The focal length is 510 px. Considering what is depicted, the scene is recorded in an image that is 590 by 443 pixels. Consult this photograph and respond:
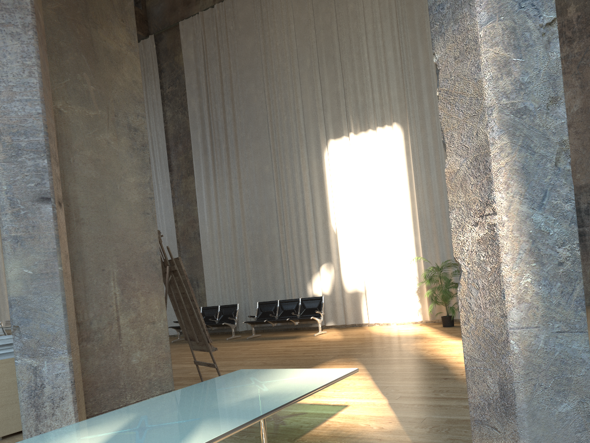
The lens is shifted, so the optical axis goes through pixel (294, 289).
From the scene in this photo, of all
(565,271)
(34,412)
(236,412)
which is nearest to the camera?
(565,271)

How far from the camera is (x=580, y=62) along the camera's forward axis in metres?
9.41

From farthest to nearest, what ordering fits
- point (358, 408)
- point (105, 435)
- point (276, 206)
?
point (276, 206) → point (358, 408) → point (105, 435)

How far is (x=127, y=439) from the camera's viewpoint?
6.95 ft

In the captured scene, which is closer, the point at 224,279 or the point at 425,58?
the point at 425,58

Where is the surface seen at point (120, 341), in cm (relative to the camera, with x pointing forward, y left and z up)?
(447, 154, -46)

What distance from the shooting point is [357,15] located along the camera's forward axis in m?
11.3

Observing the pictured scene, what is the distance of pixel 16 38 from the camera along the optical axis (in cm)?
314

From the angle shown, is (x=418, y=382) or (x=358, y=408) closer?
(x=358, y=408)

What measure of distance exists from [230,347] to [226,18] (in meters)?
8.69

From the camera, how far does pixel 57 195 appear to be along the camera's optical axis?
3303 mm

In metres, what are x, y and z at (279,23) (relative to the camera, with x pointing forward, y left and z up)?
(12.37, 0.37, 6.51)

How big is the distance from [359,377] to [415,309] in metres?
5.63

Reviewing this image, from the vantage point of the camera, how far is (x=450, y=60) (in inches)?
74.3

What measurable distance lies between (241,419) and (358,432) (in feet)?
5.47

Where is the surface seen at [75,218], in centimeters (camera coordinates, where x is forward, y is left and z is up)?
(419, 181, 59)

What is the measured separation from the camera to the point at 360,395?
486 cm

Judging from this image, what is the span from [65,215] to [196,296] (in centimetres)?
1041

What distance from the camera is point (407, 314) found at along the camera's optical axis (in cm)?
1119

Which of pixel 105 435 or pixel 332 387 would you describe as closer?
pixel 105 435

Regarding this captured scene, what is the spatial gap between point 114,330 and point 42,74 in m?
2.10

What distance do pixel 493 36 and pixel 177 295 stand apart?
14.5 ft

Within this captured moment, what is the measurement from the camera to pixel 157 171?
1473 cm
